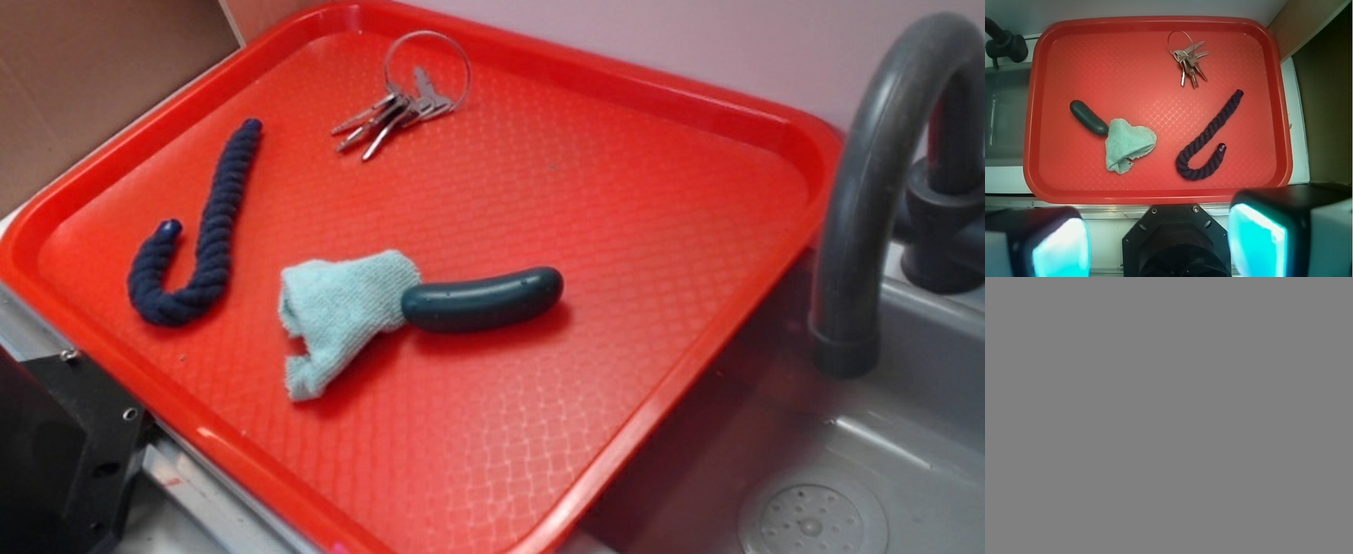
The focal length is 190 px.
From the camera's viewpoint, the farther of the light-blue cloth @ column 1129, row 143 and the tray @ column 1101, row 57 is the tray.
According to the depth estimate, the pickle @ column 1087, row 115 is 0.275m from the camera.
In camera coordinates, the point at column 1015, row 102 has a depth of 0.294m.
